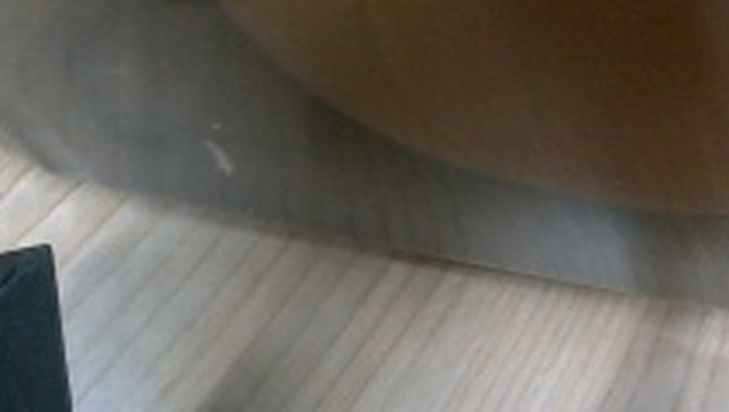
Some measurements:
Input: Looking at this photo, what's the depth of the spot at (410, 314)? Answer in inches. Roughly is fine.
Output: The spot at (410, 314) sits about 5 inches away.
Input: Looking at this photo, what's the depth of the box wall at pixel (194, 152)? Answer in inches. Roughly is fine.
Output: The box wall at pixel (194, 152) sits about 5 inches away.
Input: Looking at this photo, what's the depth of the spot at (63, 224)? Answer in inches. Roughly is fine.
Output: The spot at (63, 224) sits about 5 inches away.
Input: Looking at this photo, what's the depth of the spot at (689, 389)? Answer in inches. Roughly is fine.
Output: The spot at (689, 389) sits about 5 inches away.
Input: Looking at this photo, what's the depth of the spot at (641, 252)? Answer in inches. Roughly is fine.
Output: The spot at (641, 252) sits about 5 inches away.
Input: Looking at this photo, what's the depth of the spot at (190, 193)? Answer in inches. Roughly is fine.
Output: The spot at (190, 193) sits about 5 inches away.
